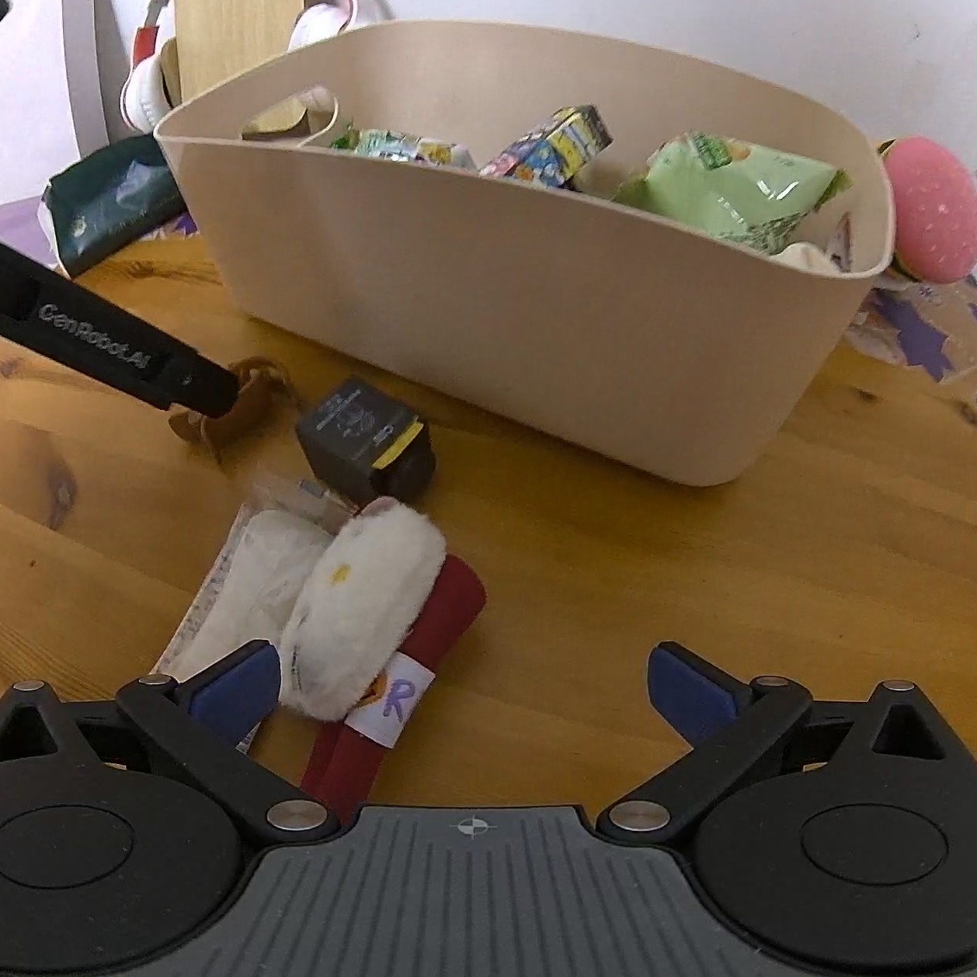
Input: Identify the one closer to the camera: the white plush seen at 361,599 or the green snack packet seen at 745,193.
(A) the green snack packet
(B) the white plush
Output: B
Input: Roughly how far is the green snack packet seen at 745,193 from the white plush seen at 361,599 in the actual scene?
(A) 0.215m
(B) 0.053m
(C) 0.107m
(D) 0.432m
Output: A
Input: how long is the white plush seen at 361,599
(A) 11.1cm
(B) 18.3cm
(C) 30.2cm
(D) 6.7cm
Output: D
